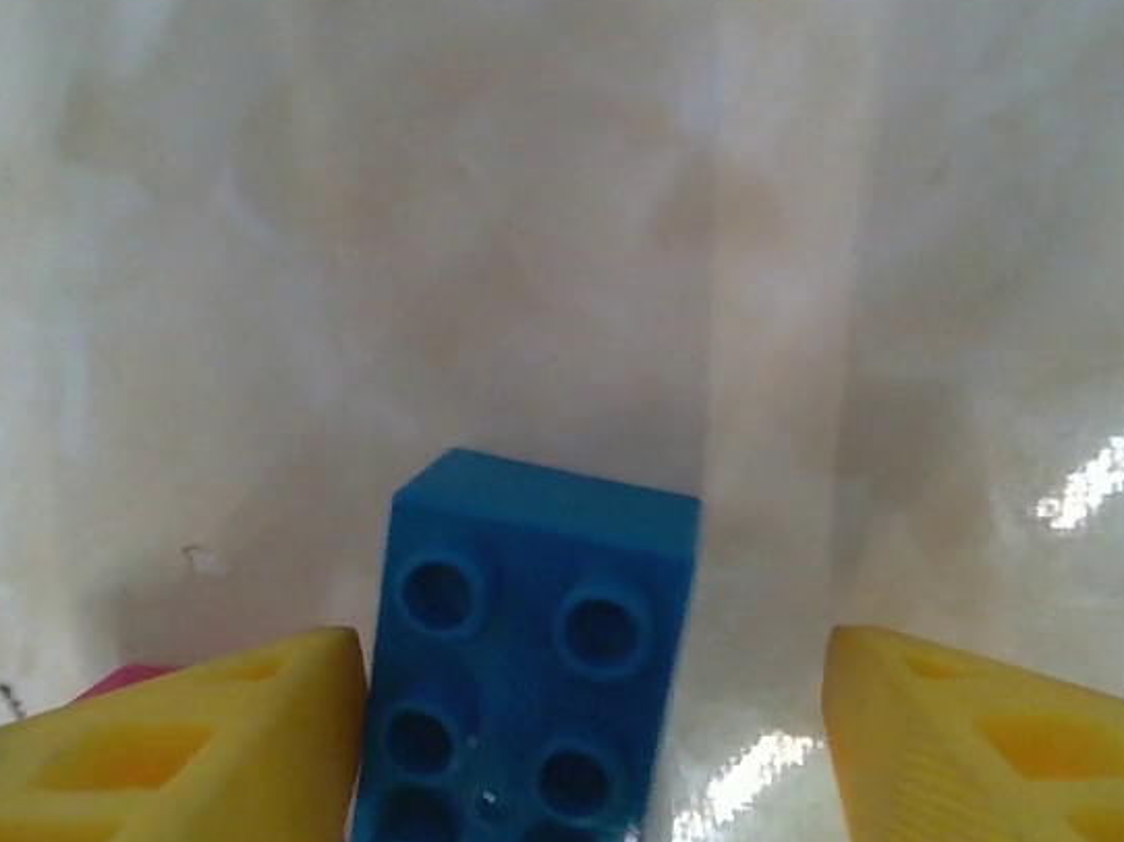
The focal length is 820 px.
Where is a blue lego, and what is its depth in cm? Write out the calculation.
Pixel: (529, 662)
Opposite edges: (376, 645), (668, 681)
Size in the image = √((668 − 376)² + (681 − 645)²) = 294 px
Actual size ≈ 3.0 cm
Depth = focal length × actual size ÷ size in the image = 820 × 3.0 ÷ 294 = 8.4 cm
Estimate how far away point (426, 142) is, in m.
0.096
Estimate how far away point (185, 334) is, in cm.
10.5
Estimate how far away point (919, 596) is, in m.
0.094
